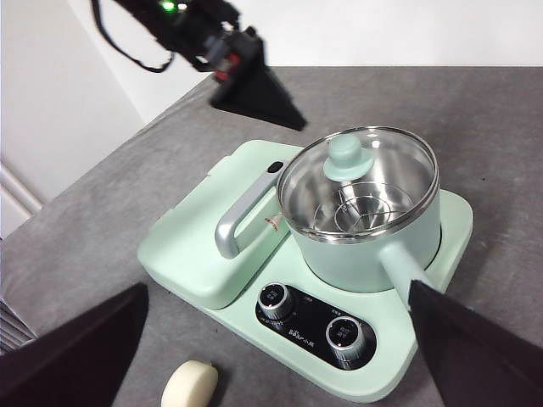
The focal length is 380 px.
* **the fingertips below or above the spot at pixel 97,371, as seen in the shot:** Above.
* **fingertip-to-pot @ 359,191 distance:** 28.9 centimeters.
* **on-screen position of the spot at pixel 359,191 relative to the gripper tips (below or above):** Above.
